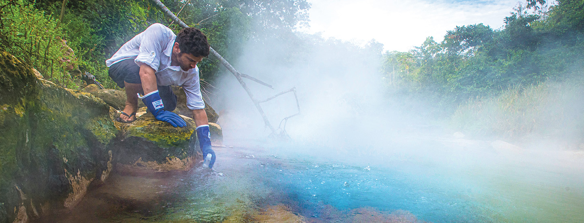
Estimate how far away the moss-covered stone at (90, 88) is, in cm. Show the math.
Edge pixels: (81, 91), (97, 85)
True size ≈ 24.3 cm
Apparent size = √((97 − 81)² + (91 − 85)²) = 17 px
Focal length ≈ 270 px
Distance from the camera = focal length × true size / apparent size = 270 × 24.3 / 17 = 385.9 cm
